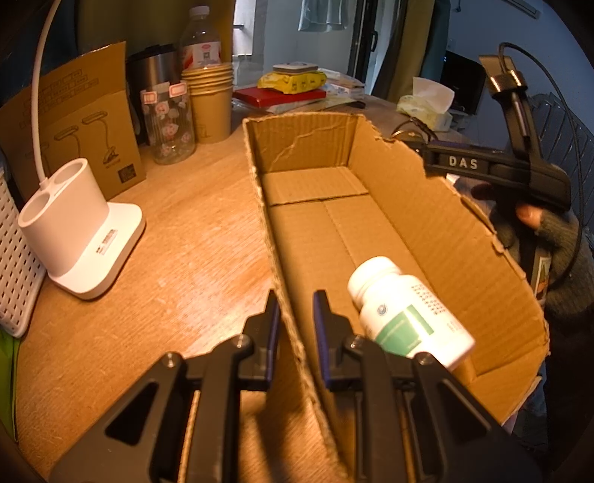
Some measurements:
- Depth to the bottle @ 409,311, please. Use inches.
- About 3.7in.
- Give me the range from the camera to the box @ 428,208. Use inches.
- About 5.9in.
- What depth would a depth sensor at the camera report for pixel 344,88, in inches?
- About 18.9in.
